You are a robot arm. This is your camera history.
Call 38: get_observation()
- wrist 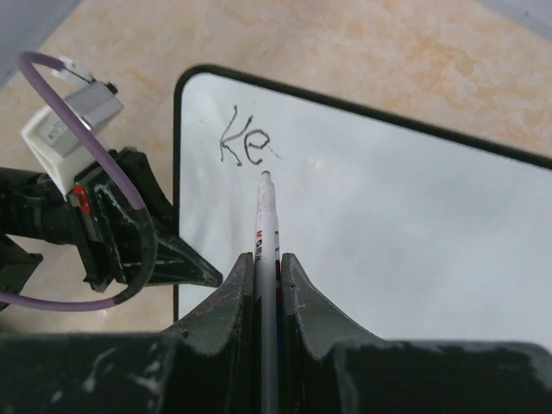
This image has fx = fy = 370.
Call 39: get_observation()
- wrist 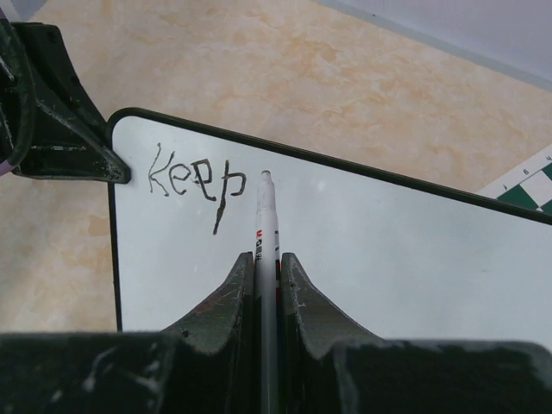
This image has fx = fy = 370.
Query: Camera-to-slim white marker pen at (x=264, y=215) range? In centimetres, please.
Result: Roughly 15.9 cm
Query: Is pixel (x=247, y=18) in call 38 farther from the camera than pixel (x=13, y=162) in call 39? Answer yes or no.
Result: Yes
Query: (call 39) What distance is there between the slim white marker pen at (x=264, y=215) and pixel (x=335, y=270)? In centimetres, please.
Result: Roughly 12.1 cm
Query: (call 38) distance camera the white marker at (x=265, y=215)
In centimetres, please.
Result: Roughly 16.0 cm
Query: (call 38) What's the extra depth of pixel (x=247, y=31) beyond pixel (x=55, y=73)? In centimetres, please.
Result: Roughly 22.5 cm
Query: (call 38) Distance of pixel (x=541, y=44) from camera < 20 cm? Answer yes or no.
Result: No
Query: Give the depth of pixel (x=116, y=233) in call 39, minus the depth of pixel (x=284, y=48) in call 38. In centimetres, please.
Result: -16.4 cm
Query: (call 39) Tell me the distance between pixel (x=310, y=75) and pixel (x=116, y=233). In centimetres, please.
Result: Roughly 36.3 cm
